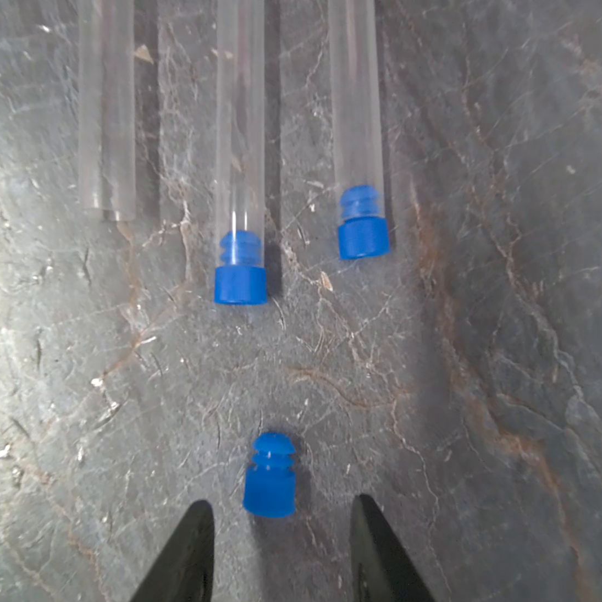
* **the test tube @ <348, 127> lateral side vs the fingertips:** right
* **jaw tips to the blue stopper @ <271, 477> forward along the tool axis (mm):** 20
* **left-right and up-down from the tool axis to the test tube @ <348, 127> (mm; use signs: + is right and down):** (23, -86)
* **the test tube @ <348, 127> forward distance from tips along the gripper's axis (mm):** 73
